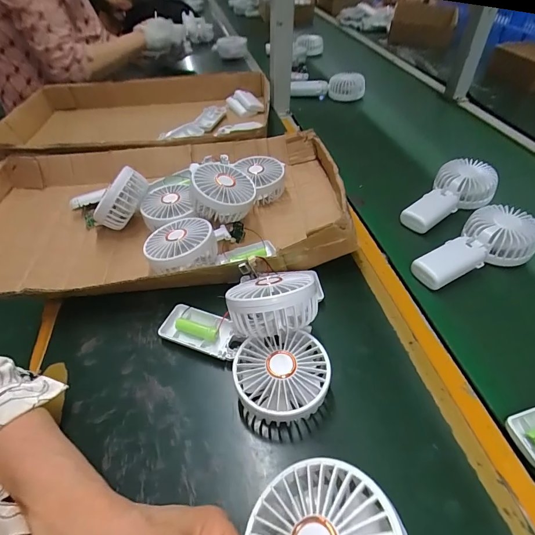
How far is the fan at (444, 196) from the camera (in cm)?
52.9
